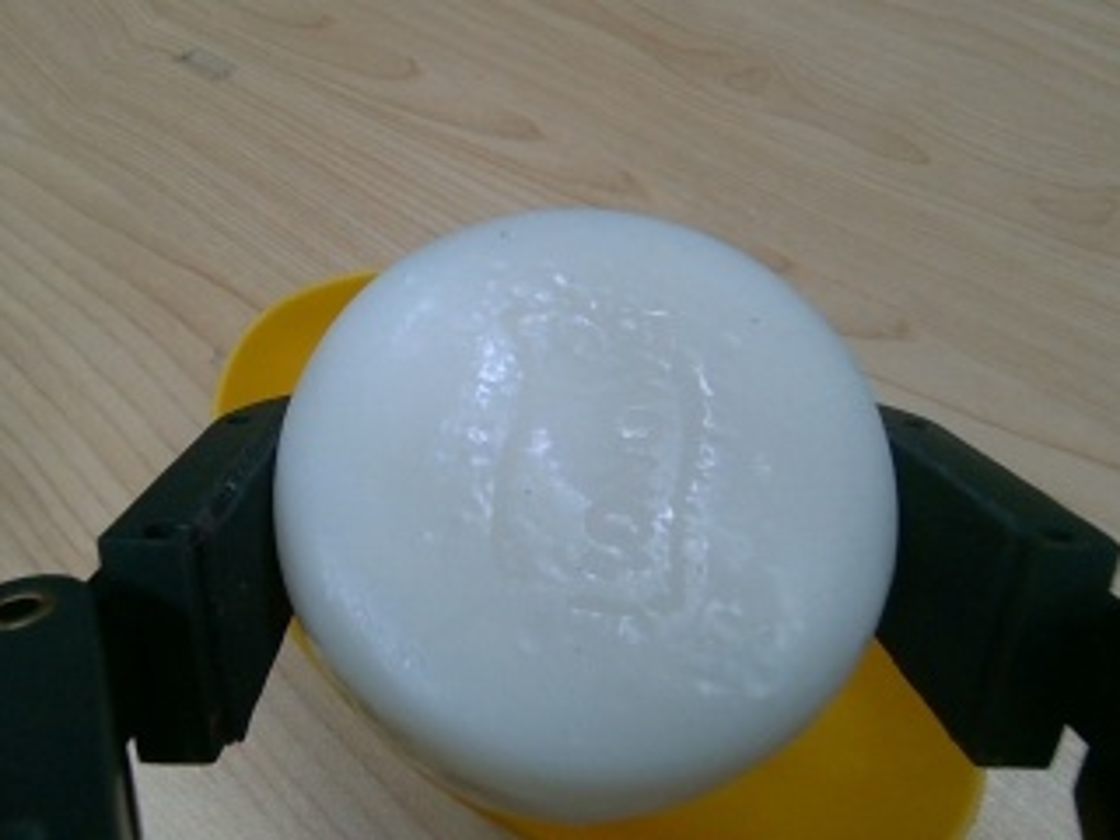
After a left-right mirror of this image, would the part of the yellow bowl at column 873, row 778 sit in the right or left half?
left

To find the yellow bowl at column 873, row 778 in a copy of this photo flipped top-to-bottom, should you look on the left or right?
right

